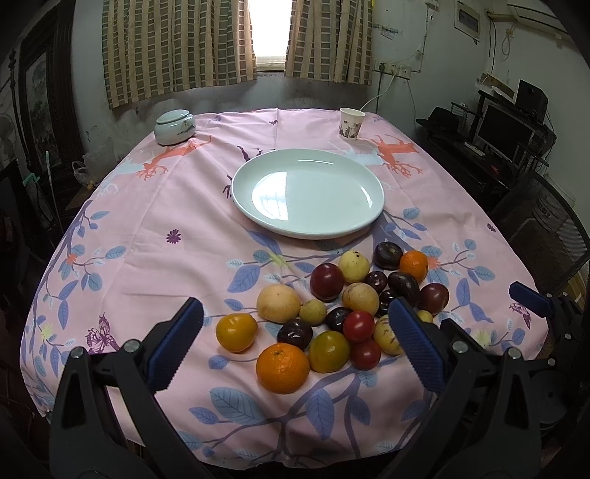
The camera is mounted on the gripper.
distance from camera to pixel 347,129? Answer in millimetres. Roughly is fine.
571
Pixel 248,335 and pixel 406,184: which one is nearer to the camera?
pixel 248,335
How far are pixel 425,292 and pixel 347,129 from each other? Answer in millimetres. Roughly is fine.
494
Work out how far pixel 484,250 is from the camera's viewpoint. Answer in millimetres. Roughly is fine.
304
